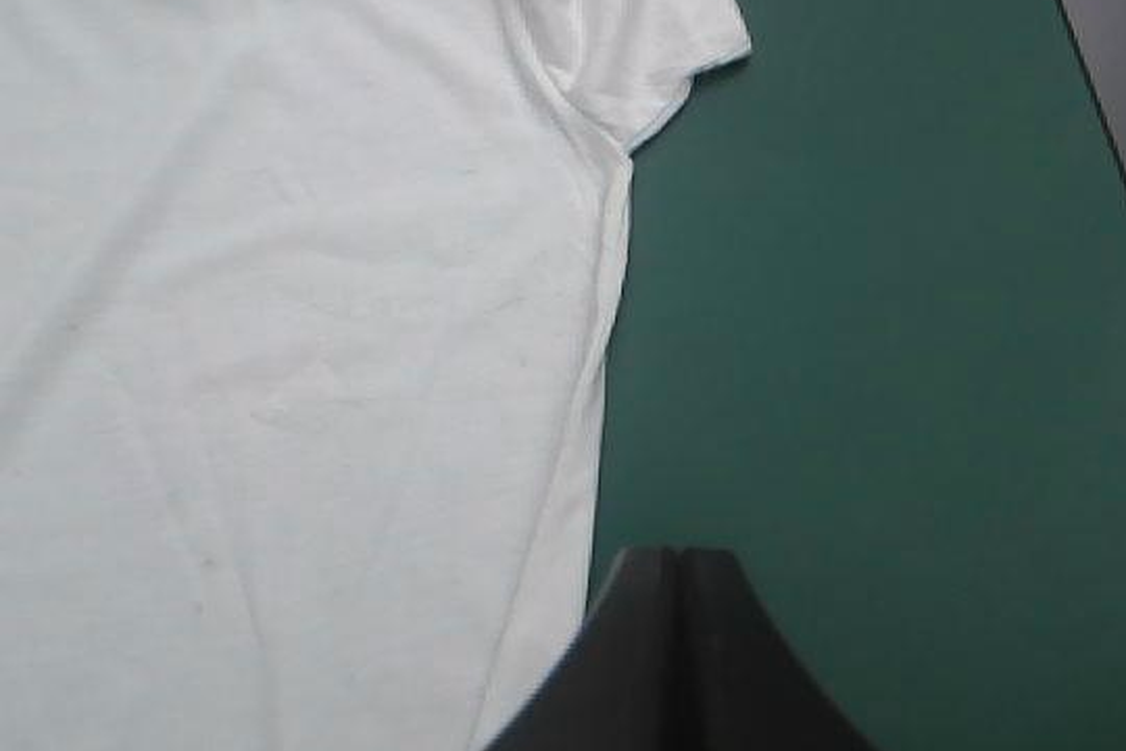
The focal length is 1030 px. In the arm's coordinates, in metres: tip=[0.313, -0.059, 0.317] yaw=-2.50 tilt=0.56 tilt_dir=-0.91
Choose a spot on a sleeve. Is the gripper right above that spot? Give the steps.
Sleeve: at (624, 26)
Spot straight below the gripper: (670, 580)
Offset right in the picture ≈ -0.022 m
Offset up in the picture ≈ 0.205 m
Picture right, in the arm's axes = (cos(yaw), sin(yaw)) = (cos(-2.50), sin(-2.50)) = (-0.801, -0.598)
Picture up, in the arm's axes = (-sin(yaw), cos(yaw)) = (0.598, -0.801)
Move = offset right · picture right + offset up · picture up = -0.022 · (-0.801, -0.598) + 0.205 · (0.598, -0.801) = (0.140, -0.151) m
New position = tip + move = (0.313, -0.059) + (0.140, -0.151) = (0.453, -0.210) m
Distance to move = √(0.140² + (-0.151)²) = 0.206 m
Lined up (within 0.02 m)? 0.206 ≥ 0.02, so no
